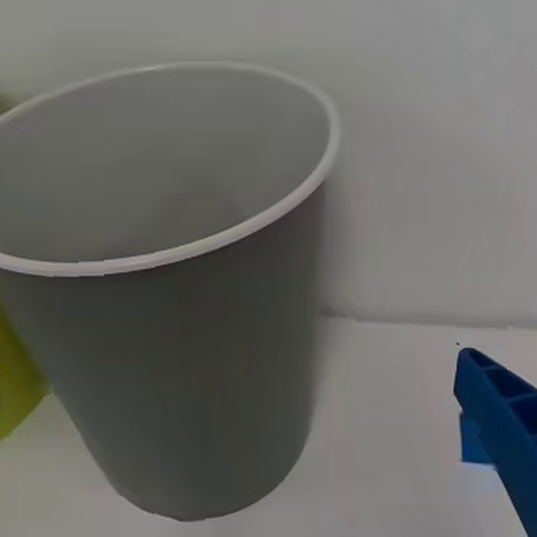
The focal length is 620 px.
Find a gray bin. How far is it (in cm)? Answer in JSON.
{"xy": [151, 259], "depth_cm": 23.8}
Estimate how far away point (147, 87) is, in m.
0.397
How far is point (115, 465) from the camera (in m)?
0.369
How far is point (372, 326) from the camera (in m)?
0.496
